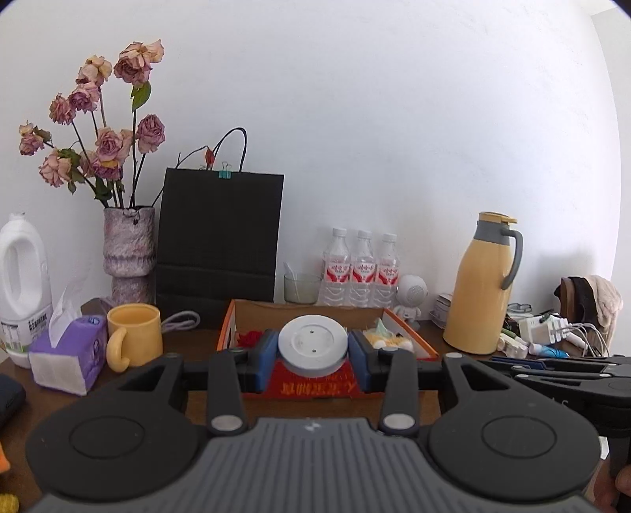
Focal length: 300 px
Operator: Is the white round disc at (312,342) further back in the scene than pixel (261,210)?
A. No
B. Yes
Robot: A
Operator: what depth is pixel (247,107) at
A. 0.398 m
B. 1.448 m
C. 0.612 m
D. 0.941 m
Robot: C
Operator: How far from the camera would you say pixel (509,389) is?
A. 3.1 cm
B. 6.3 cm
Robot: B
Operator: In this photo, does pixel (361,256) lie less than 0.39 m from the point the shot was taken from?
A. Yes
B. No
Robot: B
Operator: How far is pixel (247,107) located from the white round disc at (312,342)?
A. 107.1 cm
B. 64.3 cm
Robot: B
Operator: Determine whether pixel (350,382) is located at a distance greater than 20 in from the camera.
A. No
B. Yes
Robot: A
